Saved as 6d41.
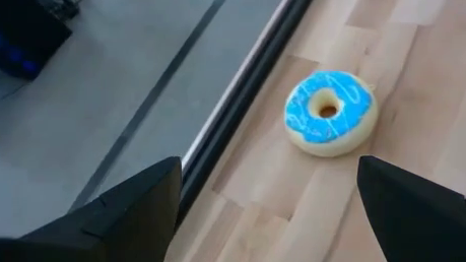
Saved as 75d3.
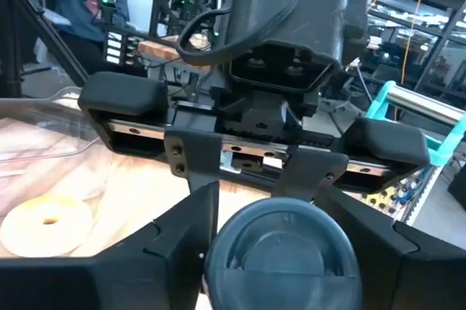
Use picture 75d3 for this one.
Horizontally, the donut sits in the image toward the left.
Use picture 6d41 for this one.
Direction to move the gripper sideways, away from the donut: left.
